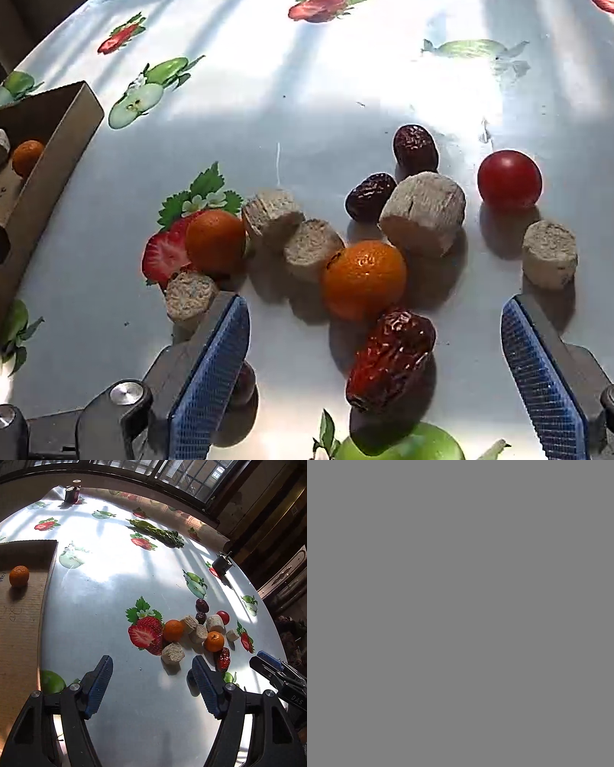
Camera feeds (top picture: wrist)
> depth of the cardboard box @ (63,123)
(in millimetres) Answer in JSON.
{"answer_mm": 309}
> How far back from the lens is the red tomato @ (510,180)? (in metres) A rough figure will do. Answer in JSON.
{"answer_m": 0.20}
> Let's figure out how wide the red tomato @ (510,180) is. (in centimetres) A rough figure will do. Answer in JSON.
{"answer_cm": 3}
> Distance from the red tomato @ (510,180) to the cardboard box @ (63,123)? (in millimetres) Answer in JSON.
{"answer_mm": 324}
